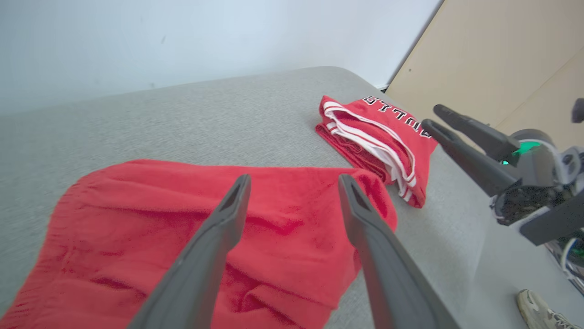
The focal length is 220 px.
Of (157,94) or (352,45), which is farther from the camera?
(352,45)

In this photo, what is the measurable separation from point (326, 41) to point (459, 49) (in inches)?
28.24

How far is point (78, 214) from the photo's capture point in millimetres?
153

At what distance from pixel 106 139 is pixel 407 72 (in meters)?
1.353

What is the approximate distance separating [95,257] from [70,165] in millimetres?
107

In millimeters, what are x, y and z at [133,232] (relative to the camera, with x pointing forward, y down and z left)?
(157, 54, 112)

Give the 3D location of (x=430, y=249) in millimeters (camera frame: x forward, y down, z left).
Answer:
(264, 110, -168)

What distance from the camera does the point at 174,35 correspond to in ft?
1.369

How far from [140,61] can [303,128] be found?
0.339 metres

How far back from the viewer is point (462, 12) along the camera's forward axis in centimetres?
93.5

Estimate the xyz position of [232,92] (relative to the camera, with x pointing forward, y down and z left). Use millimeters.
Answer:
(360, -105, 93)

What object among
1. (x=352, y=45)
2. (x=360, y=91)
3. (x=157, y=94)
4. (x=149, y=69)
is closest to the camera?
(x=157, y=94)

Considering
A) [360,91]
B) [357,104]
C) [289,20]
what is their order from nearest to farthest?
[357,104], [360,91], [289,20]

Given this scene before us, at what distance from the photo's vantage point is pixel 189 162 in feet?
0.762

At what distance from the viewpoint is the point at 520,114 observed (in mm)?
879

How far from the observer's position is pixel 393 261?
0.208 feet

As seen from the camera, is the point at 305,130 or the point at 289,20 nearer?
the point at 305,130

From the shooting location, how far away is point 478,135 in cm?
20.7

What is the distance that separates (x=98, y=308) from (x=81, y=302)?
1.0 cm

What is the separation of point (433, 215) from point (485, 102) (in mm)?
999

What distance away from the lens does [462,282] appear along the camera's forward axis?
0.795 ft

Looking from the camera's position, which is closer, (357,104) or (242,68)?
(357,104)

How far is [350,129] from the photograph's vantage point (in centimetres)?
32.5
